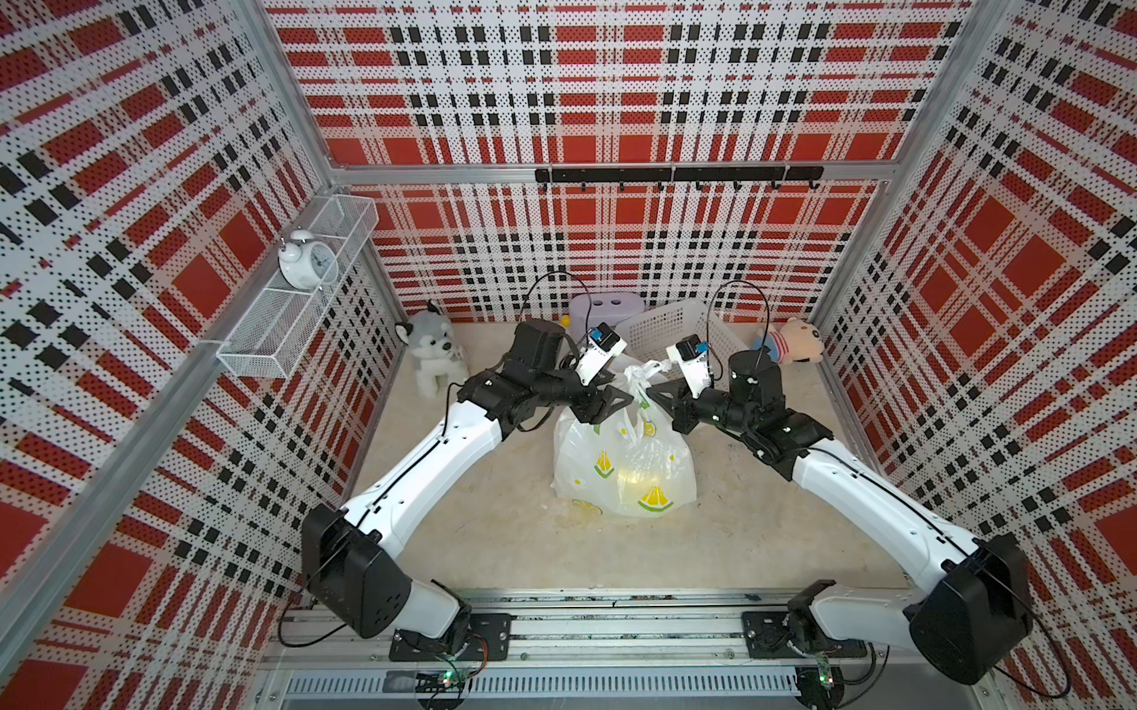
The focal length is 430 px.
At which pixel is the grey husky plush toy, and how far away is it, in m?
(440, 360), 1.009 m
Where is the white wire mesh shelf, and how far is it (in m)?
(346, 222), 0.918 m
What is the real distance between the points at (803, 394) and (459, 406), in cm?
89.7
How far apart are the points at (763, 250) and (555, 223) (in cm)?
53.3
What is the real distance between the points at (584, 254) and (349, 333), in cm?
59.4
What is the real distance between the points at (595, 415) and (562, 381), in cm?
7.7
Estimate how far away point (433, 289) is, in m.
1.18
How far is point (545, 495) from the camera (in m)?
0.92
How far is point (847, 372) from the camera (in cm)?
114.4
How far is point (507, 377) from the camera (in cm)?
59.4
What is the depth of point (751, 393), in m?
0.60
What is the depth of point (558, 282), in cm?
118.6
